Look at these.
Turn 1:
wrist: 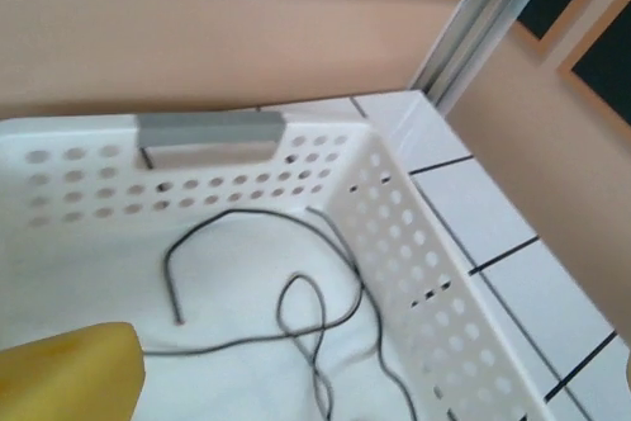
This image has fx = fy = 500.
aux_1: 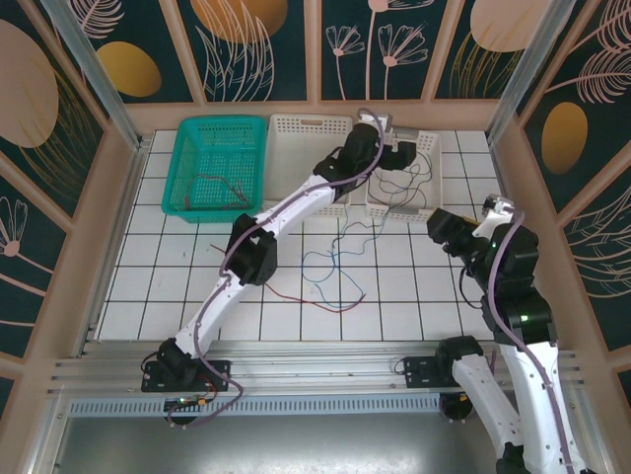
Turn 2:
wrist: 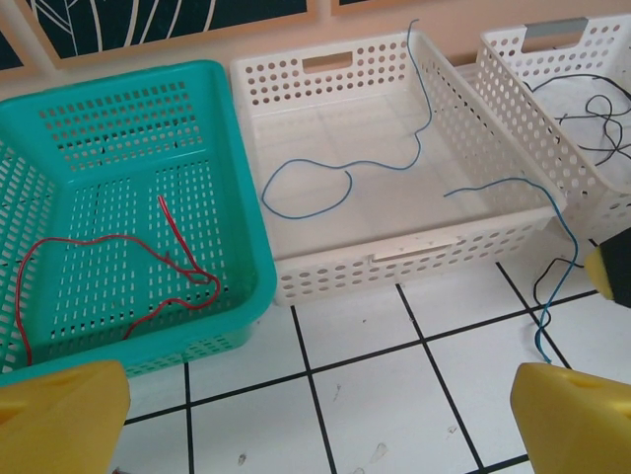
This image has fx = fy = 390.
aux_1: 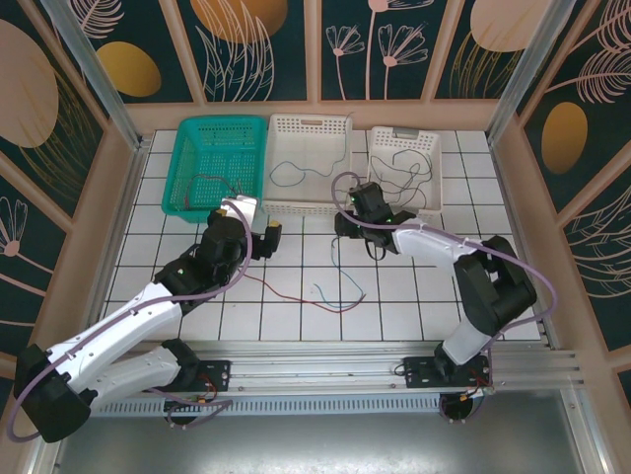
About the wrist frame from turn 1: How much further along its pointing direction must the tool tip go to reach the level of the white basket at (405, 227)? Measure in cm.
18.7 cm.

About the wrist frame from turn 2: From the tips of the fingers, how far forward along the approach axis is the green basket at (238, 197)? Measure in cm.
23.2 cm.

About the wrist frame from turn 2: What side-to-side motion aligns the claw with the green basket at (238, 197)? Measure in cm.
Left by 6.5 cm.

